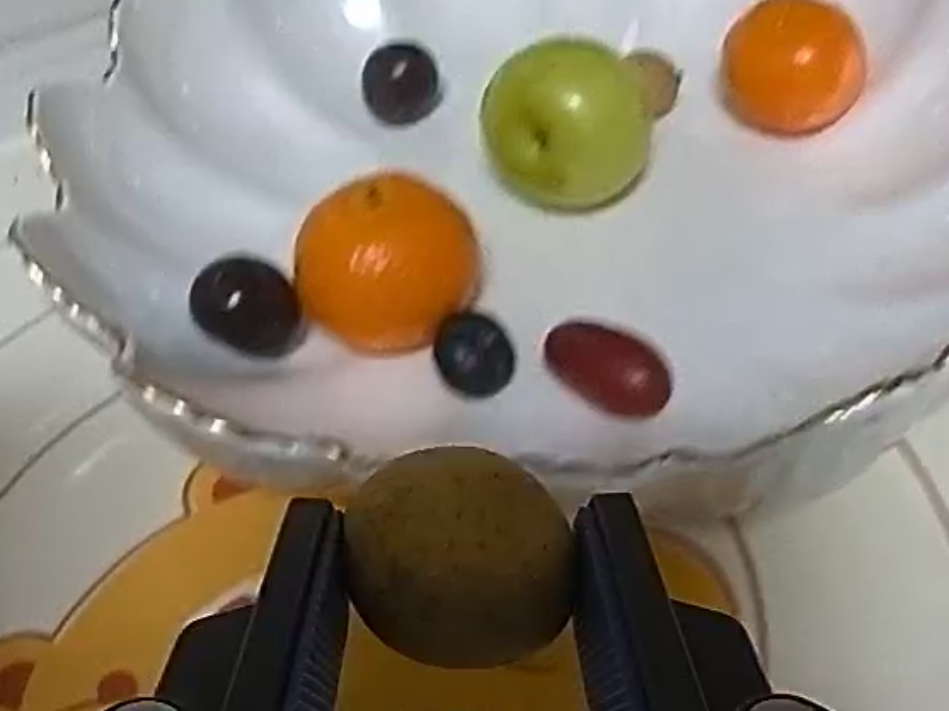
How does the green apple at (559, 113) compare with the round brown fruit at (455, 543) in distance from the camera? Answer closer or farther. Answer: Farther
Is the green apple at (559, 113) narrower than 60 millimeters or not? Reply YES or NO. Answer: YES
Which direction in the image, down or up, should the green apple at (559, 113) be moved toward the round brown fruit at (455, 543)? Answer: Down
